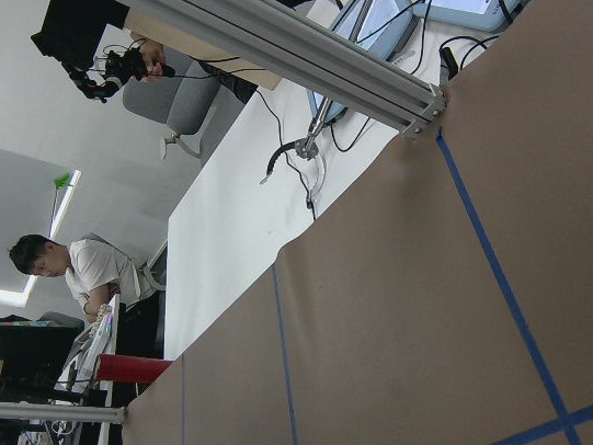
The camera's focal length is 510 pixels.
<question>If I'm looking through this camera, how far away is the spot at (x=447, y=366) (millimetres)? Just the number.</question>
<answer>531</answer>
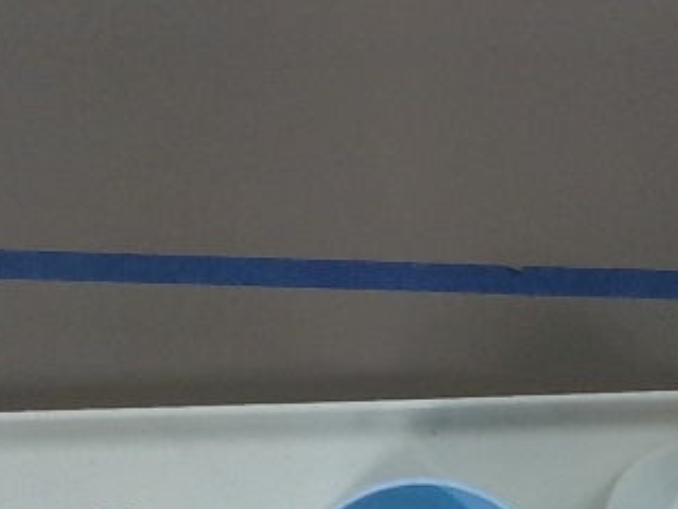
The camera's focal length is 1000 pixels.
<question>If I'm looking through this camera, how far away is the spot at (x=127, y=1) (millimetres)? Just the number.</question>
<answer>349</answer>
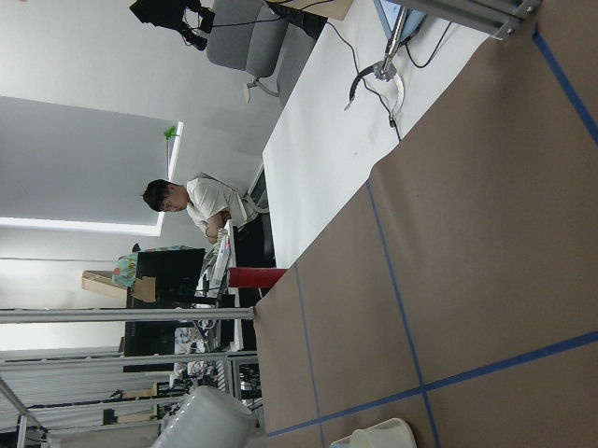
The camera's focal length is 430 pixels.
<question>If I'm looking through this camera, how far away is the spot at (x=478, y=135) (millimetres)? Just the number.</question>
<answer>599</answer>
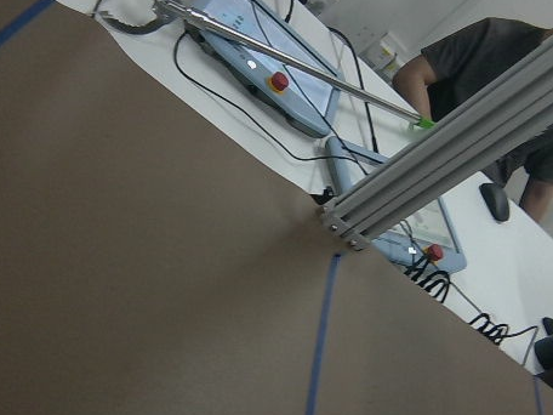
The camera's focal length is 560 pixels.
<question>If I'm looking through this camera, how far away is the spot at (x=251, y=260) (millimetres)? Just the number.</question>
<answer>568</answer>
